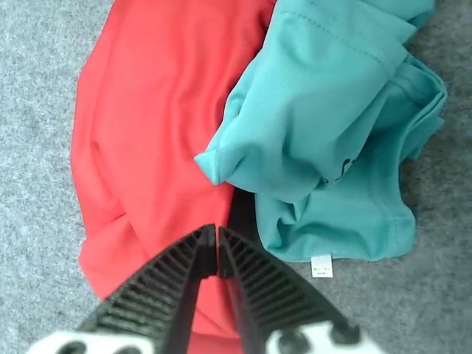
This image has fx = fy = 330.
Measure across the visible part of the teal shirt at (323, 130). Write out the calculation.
Physical size ≈ 13.4 cm
Edges: (217, 130), (436, 130)
Apparent size = 436 − 217 = 219 px
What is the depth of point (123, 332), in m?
0.08
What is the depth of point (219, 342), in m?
0.24
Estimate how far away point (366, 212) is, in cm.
21.7
